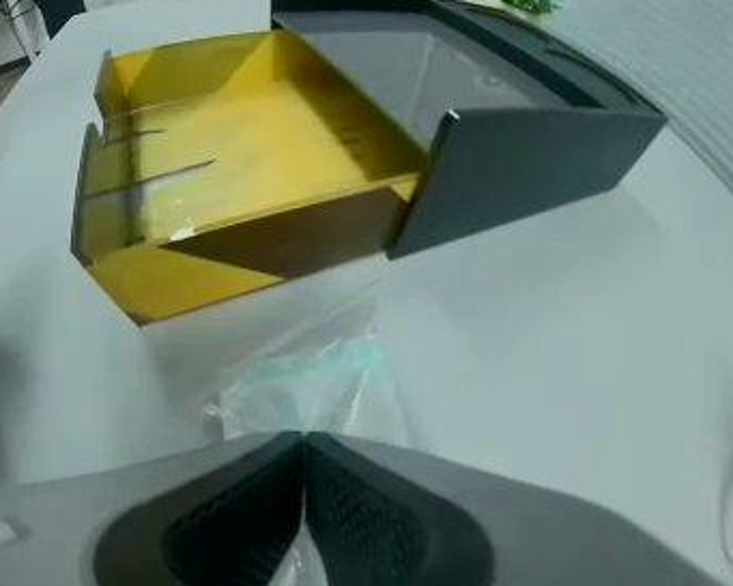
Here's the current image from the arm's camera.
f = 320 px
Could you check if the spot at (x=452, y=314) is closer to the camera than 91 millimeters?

No.

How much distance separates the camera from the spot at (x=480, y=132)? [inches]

4 inches.

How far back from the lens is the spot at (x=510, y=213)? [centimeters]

19 centimeters.

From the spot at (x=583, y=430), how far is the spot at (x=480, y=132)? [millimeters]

142 millimeters.

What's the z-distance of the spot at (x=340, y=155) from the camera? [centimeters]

19 centimeters.

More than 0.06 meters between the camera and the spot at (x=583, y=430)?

Yes.

